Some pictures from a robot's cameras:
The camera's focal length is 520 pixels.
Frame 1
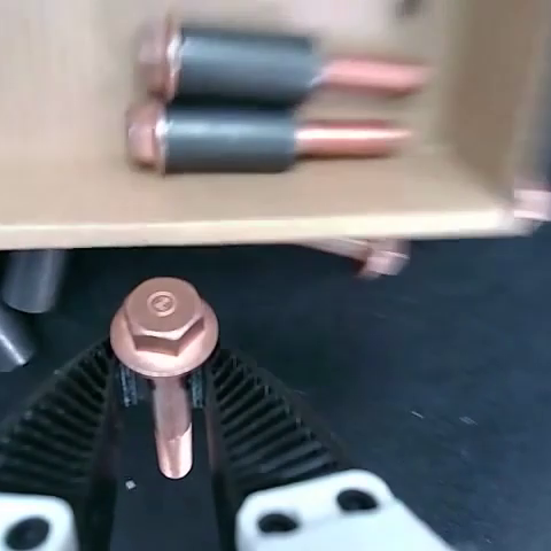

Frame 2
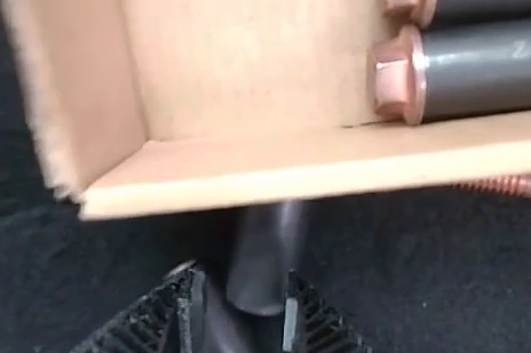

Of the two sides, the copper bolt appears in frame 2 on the right.
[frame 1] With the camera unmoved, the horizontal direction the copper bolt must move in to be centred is right.
